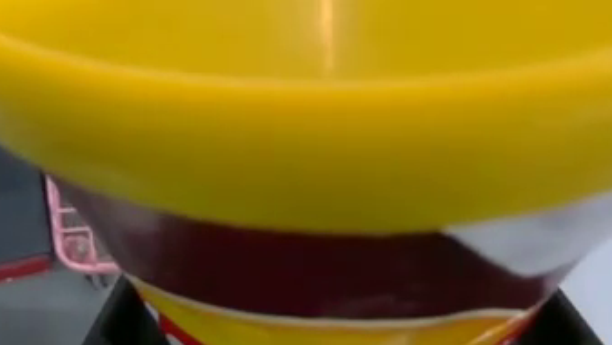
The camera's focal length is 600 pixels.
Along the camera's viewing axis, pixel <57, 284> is 1056 millimetres out.
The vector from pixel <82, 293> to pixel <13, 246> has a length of 151 millimetres.
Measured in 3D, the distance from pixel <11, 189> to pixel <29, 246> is 108 millimetres.
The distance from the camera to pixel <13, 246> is 991 millimetres.
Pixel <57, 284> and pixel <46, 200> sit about 157 millimetres from each other.
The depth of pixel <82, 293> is 1061 millimetres.
